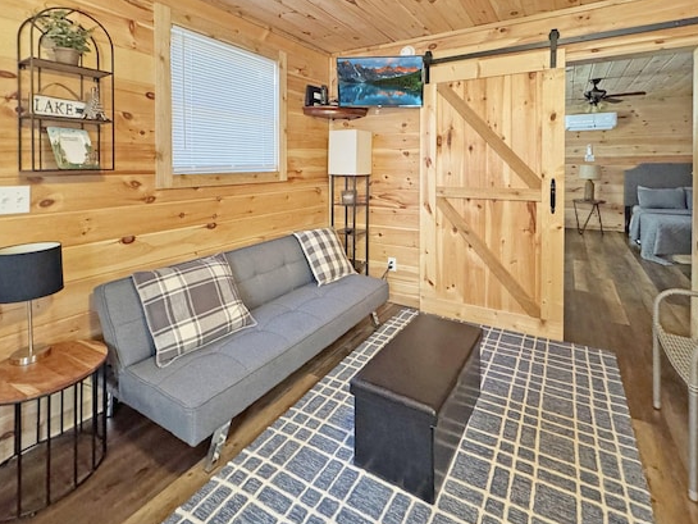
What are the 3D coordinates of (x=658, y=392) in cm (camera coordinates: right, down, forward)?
(169, 71, 217)

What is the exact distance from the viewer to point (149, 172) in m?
2.46

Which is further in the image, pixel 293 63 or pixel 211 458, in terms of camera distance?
pixel 293 63

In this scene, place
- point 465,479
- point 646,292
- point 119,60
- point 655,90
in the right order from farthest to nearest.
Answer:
point 655,90
point 646,292
point 119,60
point 465,479

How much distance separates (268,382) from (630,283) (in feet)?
13.9

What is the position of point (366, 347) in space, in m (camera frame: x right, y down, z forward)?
(0.14, 0.63, 2.99)

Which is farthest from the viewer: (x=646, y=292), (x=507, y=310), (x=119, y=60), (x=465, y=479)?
(x=646, y=292)

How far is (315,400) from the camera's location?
2349mm

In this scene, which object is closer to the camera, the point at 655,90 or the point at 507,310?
the point at 507,310

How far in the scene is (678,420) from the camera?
2075 mm

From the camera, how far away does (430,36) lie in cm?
338

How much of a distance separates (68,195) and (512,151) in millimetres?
2927

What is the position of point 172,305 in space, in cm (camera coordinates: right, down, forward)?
(-90, 22, 214)

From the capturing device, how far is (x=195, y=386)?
5.98ft

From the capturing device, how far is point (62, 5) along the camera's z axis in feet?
6.53

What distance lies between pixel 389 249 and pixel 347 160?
3.12ft

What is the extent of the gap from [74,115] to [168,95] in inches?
25.0

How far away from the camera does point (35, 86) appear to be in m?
1.92

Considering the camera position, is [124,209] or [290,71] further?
[290,71]

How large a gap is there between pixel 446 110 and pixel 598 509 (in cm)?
287

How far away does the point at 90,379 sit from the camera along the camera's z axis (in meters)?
2.25

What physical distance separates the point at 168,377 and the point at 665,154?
28.4ft

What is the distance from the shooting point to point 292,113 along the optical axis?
351cm
